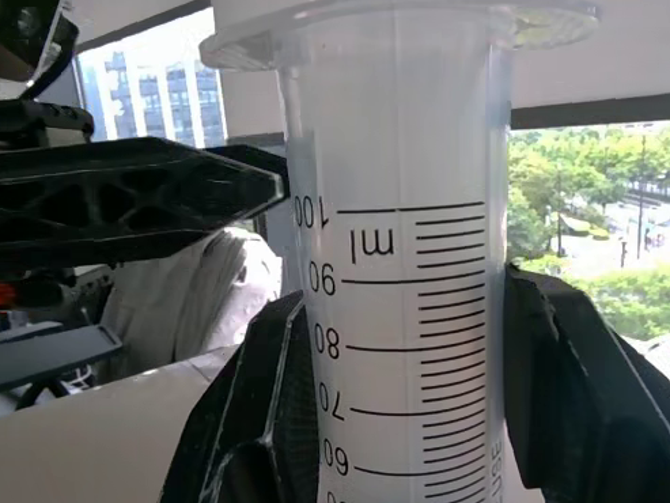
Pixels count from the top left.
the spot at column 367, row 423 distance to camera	80 mm
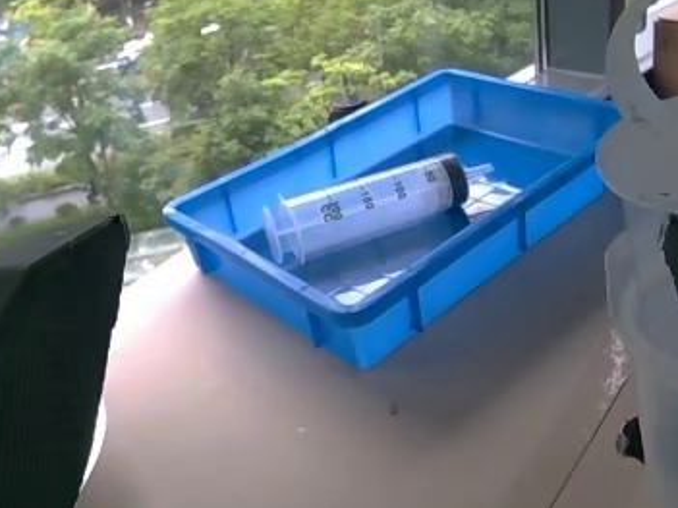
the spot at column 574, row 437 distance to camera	404 mm
